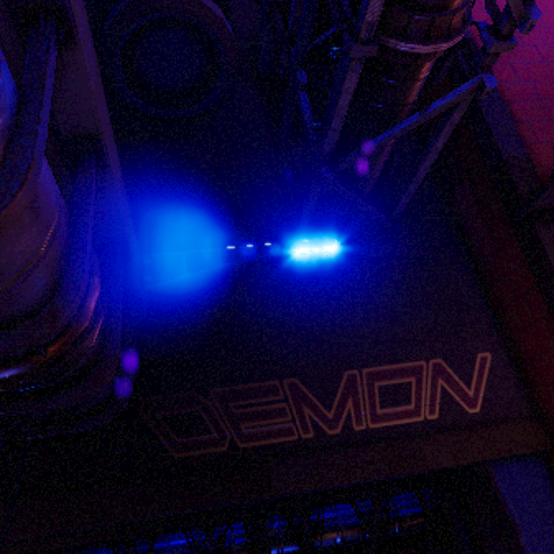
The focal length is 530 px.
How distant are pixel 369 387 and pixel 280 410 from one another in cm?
161

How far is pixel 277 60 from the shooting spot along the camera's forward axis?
12.3 m

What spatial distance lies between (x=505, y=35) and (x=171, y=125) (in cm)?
736

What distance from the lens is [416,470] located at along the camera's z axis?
28.1 ft

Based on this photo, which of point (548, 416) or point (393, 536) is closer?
point (548, 416)

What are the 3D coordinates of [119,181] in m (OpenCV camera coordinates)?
(-1.80, -1.09, 5.87)

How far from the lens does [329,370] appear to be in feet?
30.5

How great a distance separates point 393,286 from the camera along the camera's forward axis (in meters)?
10.3

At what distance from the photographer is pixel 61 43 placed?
147 inches

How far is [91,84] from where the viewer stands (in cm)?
421

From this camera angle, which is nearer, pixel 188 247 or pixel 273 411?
pixel 273 411

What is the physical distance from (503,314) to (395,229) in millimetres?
2575

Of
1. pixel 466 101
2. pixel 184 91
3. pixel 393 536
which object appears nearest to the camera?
pixel 466 101

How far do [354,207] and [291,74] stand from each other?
9.31ft

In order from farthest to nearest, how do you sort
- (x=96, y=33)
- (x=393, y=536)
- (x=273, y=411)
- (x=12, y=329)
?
(x=96, y=33) → (x=393, y=536) → (x=273, y=411) → (x=12, y=329)

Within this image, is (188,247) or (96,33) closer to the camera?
(188,247)

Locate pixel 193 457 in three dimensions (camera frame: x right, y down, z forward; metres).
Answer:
(-1.32, 2.79, 8.32)

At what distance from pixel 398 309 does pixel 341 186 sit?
2678mm

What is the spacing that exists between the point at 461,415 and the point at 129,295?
587cm

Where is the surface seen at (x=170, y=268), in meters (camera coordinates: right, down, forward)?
(-2.04, -0.18, 9.93)

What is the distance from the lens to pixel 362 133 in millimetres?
8436

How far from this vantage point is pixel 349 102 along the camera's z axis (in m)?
7.43

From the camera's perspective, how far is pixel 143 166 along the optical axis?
11092 millimetres
